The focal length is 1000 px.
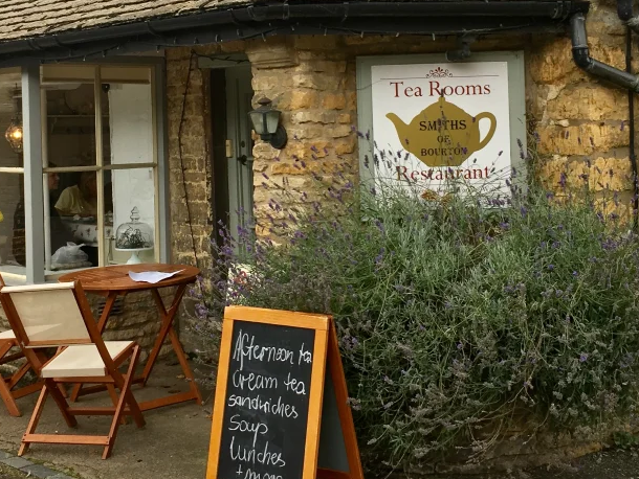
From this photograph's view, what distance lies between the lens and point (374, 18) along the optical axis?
19.5ft

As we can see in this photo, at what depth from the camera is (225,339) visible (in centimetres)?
495

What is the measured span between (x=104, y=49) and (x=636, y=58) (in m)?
3.61

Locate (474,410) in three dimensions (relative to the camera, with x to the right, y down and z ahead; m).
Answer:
(0.76, 0.84, 4.89)

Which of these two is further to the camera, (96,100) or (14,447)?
(96,100)

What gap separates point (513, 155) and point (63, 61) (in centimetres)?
354

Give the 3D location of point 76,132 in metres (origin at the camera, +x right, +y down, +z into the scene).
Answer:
(-1.94, -0.86, 8.04)

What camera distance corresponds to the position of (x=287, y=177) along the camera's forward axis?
20.7ft

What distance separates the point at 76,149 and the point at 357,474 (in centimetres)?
425

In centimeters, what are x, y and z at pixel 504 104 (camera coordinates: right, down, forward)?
(116, -85, 619)

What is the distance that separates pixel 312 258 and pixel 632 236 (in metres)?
1.73

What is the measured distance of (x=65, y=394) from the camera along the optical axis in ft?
24.6

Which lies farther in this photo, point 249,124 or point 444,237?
point 249,124

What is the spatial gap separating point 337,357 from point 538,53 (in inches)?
102

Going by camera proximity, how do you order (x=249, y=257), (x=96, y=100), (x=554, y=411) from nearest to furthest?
(x=554, y=411) → (x=249, y=257) → (x=96, y=100)

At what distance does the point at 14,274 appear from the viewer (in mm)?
8310

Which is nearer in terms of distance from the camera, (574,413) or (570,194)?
(574,413)

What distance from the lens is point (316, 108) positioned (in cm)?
624

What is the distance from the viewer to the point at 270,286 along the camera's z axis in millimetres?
5231

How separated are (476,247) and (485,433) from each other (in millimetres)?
1005

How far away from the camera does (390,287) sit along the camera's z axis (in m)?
4.99

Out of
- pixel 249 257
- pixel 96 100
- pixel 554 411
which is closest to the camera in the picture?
pixel 554 411

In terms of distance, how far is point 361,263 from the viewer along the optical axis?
513 centimetres
